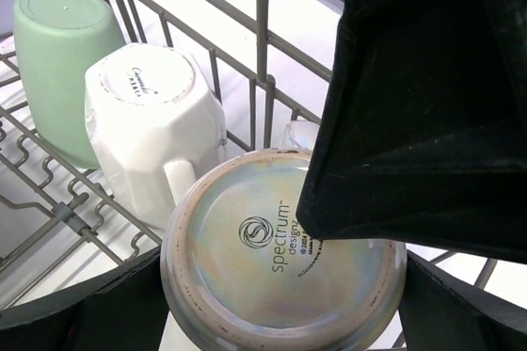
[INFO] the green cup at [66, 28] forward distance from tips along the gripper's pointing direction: 0.135 m
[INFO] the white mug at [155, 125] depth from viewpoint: 0.184 m
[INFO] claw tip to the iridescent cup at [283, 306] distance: 0.035 m
